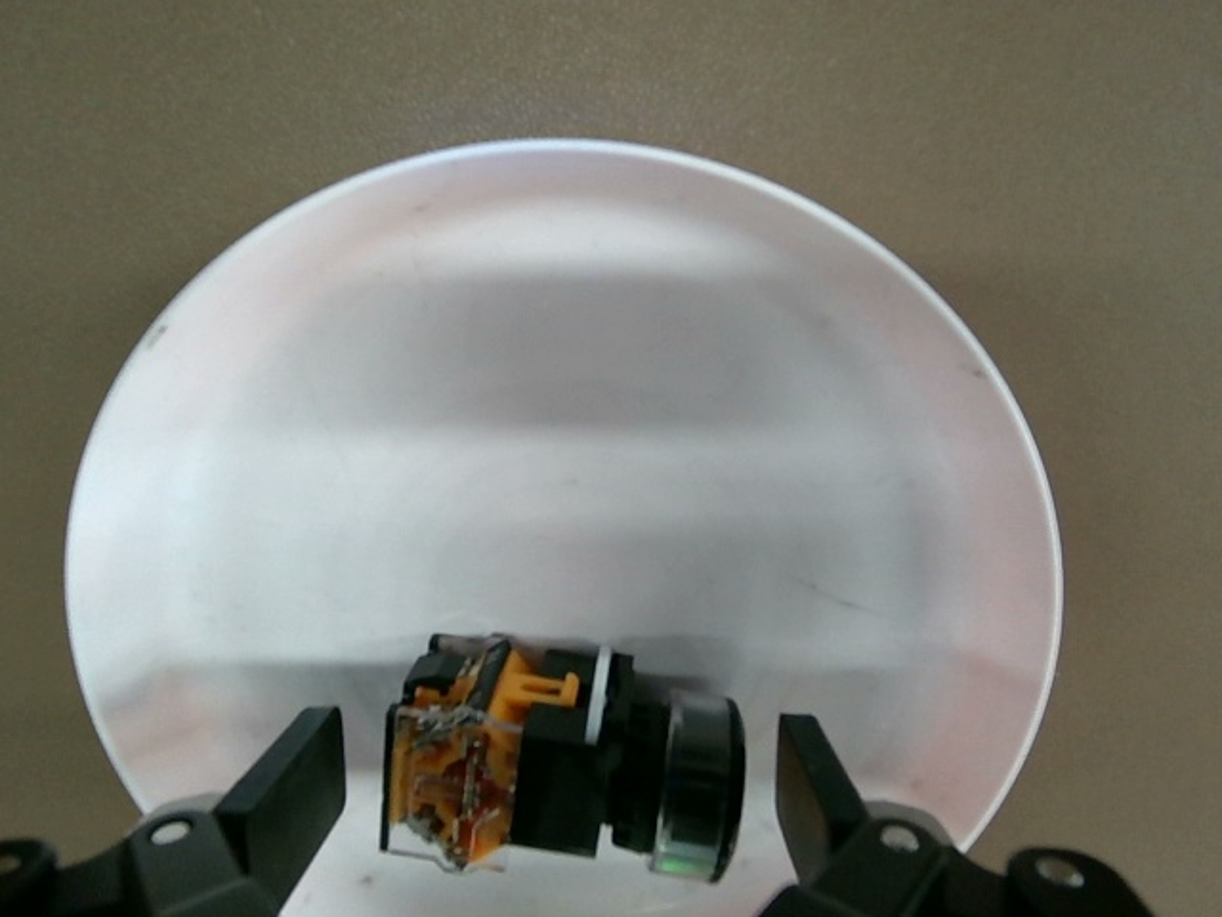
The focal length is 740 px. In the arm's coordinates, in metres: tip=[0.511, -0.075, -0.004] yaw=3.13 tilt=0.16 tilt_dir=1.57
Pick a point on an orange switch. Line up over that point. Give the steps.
Orange switch: pixel (552, 755)
Where the gripper would land: (566, 730)
Error right in the picture ≈ -0.001 m
Error up in the picture ≈ 0.014 m (measured in the arm's xy plane; from this camera angle, the point appears below the landing spot)
Picture right, in the arm's axes = (cos(yaw), sin(yaw)) = (cos(3.13), sin(3.13)) = (-1.000, 0.012)
Picture up, in the arm's axes = (-sin(yaw), cos(yaw)) = (-0.012, -1.000)
Move = error right * picture right + error up * picture up = -0.001 * (-1.000, 0.012) + 0.014 * (-0.012, -1.000) = (0.001, -0.014) m
Target = tip + move = (0.511, -0.075) + (0.001, -0.014) = (0.512, -0.089) m
Length of the move = sqrt(0.001^2 + (-0.014)^2) = 0.014 m
Lined up before the move (within 0.02 m)? 0.014 < 0.02, so yes
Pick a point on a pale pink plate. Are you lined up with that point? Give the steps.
Pale pink plate: pixel (571, 383)
Where the gripper would land: (566, 730)
Error right in the picture ≈ 0.003 m
Error up in the picture ≈ 0.077 m
Picture right, in the arm's axes = (cos(yaw), sin(yaw)) = (cos(3.13), sin(3.13)) = (-1.000, 0.012)
Picture up, in the arm's axes = (-sin(yaw), cos(yaw)) = (-0.012, -1.000)
Move = error right * picture right + error up * picture up = 0.003 * (-1.000, 0.012) + 0.077 * (-0.012, -1.000) = (-0.004, -0.077) m
Target = tip + move = (0.511, -0.075) + (-0.004, -0.077) = (0.507, -0.152) m
Length of the move = sqrt((-0.004)^2 + (-0.077)^2) = 0.077 m
Lined up (within 0.02 m)? 0.077 >= 0.02, so no
